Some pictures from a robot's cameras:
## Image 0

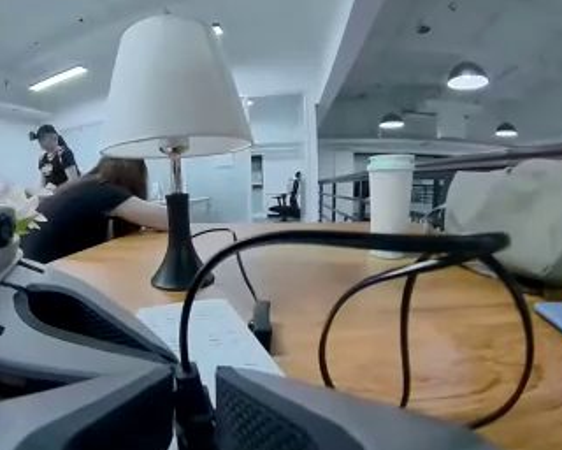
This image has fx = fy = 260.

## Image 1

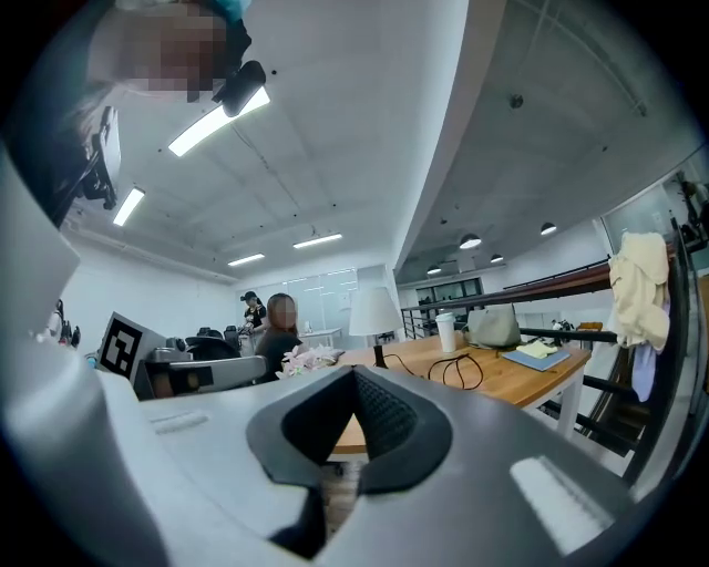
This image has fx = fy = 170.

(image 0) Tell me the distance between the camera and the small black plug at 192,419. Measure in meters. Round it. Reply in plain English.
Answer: Estimated at 0.1m.
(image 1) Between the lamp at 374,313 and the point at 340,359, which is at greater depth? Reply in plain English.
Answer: The point at 340,359 is further.
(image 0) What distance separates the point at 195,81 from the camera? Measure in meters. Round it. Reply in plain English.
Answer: I'd estimate 0.3m.
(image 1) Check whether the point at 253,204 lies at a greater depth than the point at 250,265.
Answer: no
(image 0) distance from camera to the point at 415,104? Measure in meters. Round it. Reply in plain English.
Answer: Maybe 5.5m.
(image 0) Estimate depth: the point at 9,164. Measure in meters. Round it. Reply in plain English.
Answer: Estimated at 3.3m.
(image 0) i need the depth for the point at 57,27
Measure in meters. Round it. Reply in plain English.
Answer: About 2.5m.
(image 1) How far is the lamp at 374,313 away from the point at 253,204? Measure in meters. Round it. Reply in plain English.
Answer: The distance is about 4.0m.
